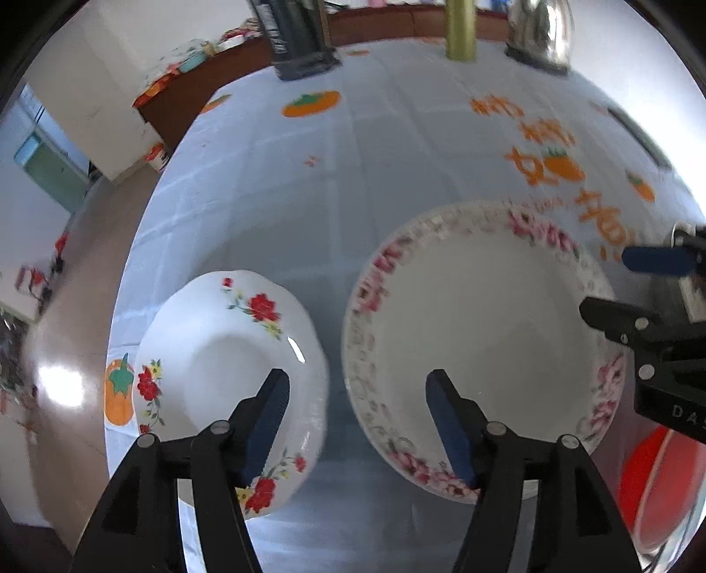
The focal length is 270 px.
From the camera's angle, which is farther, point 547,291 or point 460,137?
point 460,137

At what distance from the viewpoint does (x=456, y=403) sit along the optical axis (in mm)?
87

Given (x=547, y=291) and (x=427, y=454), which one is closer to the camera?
(x=427, y=454)

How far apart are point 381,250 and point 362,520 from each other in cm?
16.9

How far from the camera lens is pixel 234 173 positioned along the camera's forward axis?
10.95 inches

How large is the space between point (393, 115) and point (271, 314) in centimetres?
27.0

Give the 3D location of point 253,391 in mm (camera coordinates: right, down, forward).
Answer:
(-72, 62, 174)

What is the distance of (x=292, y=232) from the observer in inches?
8.68

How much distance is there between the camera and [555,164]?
0.660 feet

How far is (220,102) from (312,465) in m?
0.68

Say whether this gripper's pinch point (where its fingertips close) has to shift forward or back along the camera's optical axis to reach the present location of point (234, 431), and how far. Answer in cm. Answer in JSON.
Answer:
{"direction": "back", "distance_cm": 5.8}

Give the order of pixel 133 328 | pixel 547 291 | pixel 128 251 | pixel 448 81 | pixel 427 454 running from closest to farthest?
pixel 427 454
pixel 547 291
pixel 133 328
pixel 448 81
pixel 128 251

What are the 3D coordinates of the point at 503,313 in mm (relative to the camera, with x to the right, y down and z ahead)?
(95, 6, 157)

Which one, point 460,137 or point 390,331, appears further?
point 460,137

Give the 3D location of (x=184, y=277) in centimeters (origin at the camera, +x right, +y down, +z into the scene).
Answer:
(-17.1, -2.7, 23.1)

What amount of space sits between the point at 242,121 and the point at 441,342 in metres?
0.44

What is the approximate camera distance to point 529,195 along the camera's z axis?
0.630ft

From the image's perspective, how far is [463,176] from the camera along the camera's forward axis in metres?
0.21

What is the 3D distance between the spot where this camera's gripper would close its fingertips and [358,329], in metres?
0.03

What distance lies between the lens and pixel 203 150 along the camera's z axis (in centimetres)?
33.2

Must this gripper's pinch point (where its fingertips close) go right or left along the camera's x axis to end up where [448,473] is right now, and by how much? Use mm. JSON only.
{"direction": "right", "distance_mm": 47}

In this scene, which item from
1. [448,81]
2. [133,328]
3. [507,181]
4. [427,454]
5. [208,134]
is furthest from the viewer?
[208,134]

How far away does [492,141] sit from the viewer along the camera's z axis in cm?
22.5

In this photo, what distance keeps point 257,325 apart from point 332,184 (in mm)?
145

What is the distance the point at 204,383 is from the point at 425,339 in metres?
0.17

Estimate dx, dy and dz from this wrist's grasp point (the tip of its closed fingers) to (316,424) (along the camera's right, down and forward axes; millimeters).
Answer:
(-21, 31, 4)

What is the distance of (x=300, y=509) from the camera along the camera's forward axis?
0.458 ft
